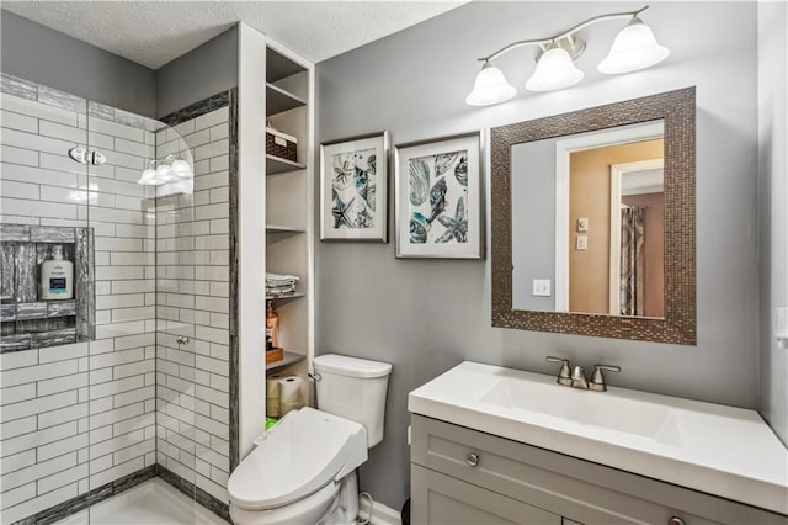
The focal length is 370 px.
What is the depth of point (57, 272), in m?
1.730
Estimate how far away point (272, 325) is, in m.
2.102
